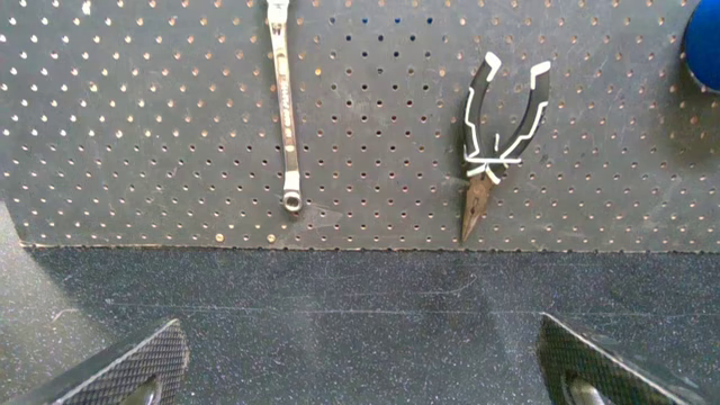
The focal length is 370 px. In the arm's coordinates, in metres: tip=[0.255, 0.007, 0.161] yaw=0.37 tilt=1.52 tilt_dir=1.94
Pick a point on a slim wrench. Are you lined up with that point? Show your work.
Slim wrench: pixel (286, 107)
Where the gripper would land if it went straight down: below the image
Error right in the image ≈ -0.071 m
Error up in the image ≈ 0.235 m
Image right, in the arm's axes = (cos(yaw), sin(yaw)) = (cos(0.37), sin(0.37)) = (0.932, 0.362)
Image up, in the arm's axes = (-sin(yaw), cos(yaw)) = (-0.362, 0.932)
Move = error right × image right + error up × image up = -0.071 × (0.932, 0.362) + 0.235 × (-0.362, 0.932) = (-0.151, 0.193) m
Goal = tip + move = (0.255, 0.007) + (-0.151, 0.193) = (0.104, 0.200) m
Length of the move = √((-0.151)² + 0.193²) = 0.245 m
Lined up (within 0.02 m)? 0.245 ≥ 0.02, so no
